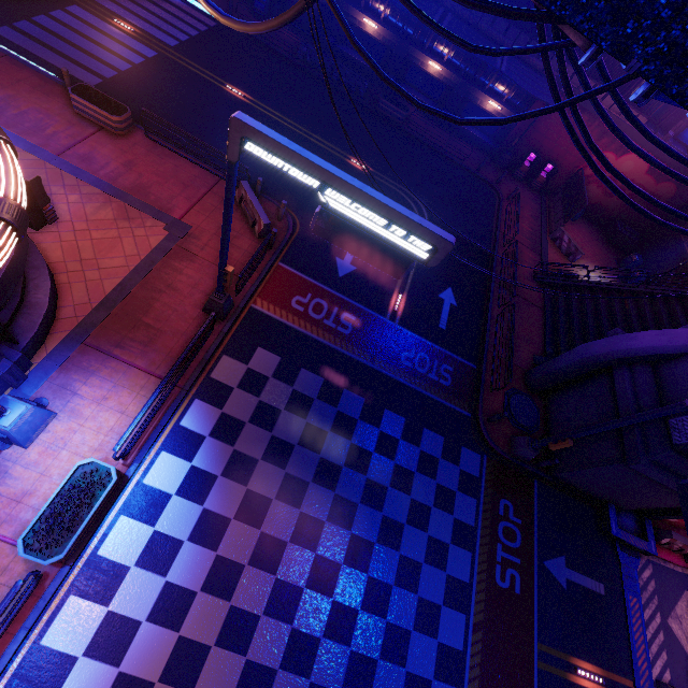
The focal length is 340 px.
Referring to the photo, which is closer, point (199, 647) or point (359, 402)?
point (199, 647)

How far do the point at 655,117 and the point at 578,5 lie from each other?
2760cm

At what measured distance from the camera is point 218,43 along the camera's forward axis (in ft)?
69.5

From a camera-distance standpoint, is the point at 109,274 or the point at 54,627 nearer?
the point at 54,627

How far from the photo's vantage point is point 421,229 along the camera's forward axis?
748 centimetres

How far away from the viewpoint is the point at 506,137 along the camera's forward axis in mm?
26016

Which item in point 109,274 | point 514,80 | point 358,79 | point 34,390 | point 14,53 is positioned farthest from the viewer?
point 358,79

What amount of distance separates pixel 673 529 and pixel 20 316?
27.0m

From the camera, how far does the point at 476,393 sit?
51.5 feet

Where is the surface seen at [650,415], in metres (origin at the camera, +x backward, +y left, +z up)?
(-10.46, -9.33, -2.17)

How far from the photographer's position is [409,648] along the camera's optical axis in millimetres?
10227

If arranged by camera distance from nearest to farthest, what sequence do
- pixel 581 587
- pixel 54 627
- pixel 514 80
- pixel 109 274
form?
pixel 54 627
pixel 109 274
pixel 581 587
pixel 514 80

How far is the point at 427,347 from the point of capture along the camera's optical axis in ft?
52.2

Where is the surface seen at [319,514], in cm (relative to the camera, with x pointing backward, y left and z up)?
(-1104, 78, -547)

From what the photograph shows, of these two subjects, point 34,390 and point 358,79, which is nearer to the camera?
point 34,390

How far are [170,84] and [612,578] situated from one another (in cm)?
3055

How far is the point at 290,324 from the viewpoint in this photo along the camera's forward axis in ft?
45.5

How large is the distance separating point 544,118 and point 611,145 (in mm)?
5069

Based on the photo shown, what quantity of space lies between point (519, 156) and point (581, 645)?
29.4m

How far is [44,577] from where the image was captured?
8094 millimetres

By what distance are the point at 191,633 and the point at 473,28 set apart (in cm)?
3230

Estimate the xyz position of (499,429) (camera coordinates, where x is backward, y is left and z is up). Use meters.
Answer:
(-14.99, -6.77, -3.72)

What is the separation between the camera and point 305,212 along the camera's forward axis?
17141mm
